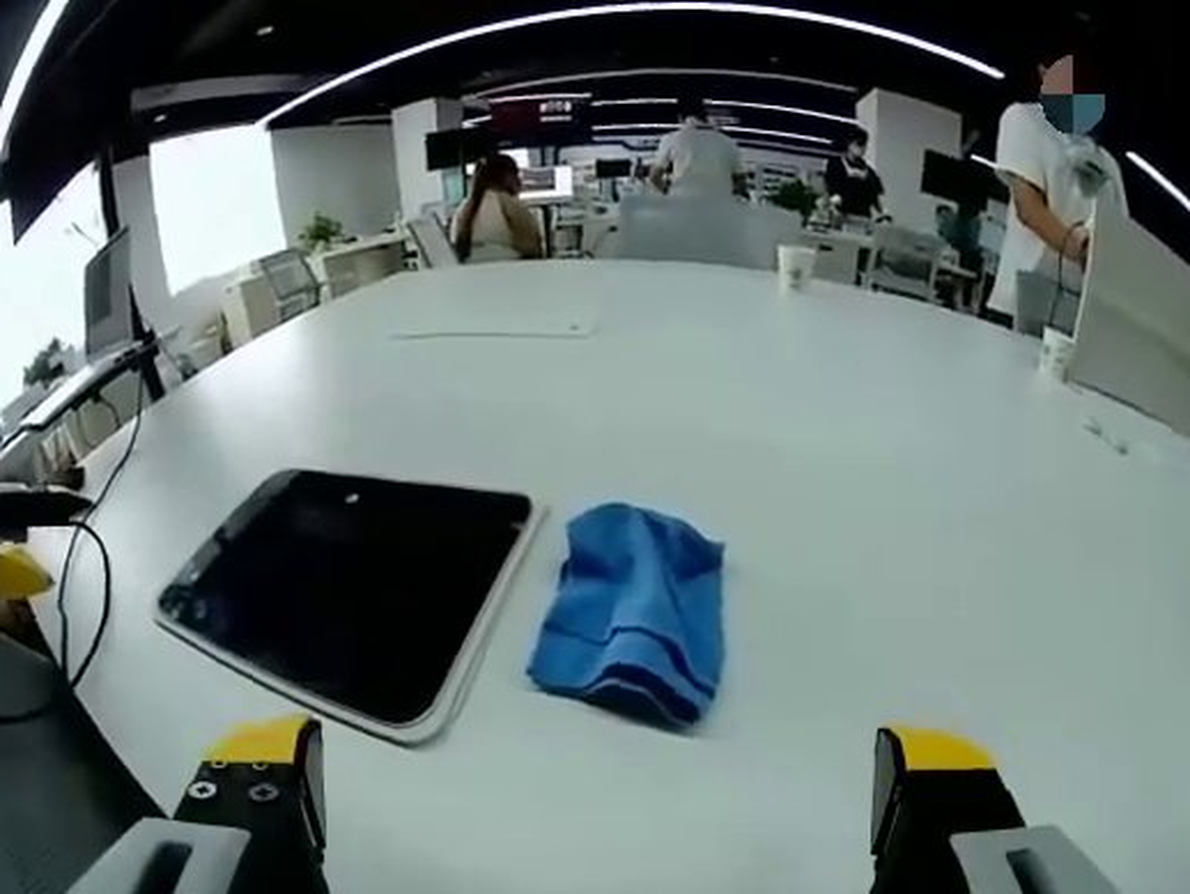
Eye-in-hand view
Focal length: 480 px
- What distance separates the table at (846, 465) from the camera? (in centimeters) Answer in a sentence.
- The camera is separated from the table at (846, 465) by 30 centimeters.
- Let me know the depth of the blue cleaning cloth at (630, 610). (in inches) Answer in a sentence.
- The depth of the blue cleaning cloth at (630, 610) is 8 inches.
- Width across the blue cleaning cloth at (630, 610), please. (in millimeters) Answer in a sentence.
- The real-world width of the blue cleaning cloth at (630, 610) is close to 80 millimeters.
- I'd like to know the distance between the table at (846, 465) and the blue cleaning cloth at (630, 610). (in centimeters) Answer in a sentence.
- distance from the table at (846, 465) to the blue cleaning cloth at (630, 610) is roughly 22 centimeters
